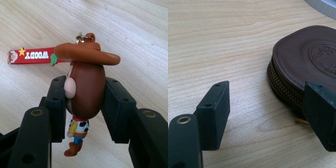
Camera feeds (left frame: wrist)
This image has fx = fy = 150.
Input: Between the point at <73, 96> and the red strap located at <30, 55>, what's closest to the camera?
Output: point at <73, 96>
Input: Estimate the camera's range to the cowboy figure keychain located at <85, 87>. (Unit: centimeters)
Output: 8.7
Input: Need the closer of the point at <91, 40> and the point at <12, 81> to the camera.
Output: point at <91, 40>
